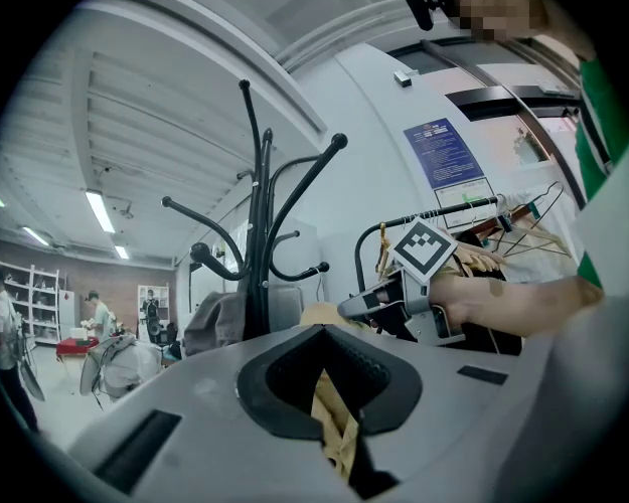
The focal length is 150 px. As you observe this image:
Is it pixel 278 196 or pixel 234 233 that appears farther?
pixel 278 196

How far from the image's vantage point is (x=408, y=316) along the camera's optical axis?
0.182 m

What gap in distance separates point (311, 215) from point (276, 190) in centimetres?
56.3

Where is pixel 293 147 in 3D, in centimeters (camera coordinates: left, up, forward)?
(16.6, 79.4, 102.1)

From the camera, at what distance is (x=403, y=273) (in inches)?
6.67

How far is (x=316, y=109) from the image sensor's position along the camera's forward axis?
104.5 centimetres

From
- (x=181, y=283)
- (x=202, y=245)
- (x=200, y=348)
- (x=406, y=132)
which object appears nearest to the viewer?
(x=202, y=245)

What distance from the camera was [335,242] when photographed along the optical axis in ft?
3.001

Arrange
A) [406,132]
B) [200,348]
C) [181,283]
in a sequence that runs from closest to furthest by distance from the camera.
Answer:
1. [200,348]
2. [406,132]
3. [181,283]

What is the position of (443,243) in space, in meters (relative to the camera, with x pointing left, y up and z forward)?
(-0.151, 0.009, 0.146)

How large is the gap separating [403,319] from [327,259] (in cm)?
74.7

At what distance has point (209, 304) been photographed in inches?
8.64

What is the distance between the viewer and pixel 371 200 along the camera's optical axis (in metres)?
0.812

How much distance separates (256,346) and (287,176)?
144.9 cm

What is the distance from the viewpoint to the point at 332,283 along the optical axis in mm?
886

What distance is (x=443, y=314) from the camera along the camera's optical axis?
5.79 inches

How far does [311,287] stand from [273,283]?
0.228 meters

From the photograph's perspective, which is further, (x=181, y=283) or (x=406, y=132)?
(x=181, y=283)

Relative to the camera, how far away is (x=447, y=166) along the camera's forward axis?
22.06 inches

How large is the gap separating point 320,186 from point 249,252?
0.948 m

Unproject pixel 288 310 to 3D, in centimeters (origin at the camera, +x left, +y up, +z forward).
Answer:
(10.6, -23.6, 58.2)

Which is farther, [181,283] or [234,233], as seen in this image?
[181,283]

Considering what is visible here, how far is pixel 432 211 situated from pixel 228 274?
63.0 cm
